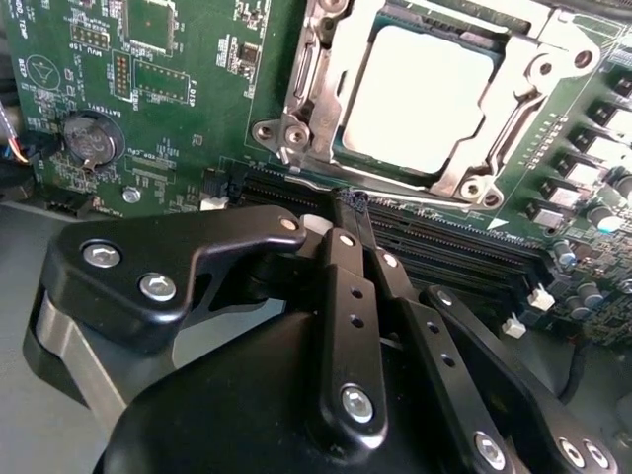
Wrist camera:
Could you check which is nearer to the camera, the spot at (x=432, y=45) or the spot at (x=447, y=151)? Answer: the spot at (x=432, y=45)
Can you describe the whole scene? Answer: A green circuit board fills the upper part of the view, with a processor in a metal socket frame, a round coin battery on the left and long dark slots below the socket. A black multi-fingered gripper with silver screws reaches in from the bottom, its fingertips over the slots. Grey surfaces show around the lower edges of the board.
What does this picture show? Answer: A black robotic hand is held over a green computer motherboard with a processor in its socket.
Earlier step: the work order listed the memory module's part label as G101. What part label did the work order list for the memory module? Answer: The work order listed the part label as G101.
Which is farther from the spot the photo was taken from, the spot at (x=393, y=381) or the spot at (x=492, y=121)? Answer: the spot at (x=492, y=121)
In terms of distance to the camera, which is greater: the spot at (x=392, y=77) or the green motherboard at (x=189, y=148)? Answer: the green motherboard at (x=189, y=148)
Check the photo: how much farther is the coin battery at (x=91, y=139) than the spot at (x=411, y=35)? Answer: around 3.6 cm
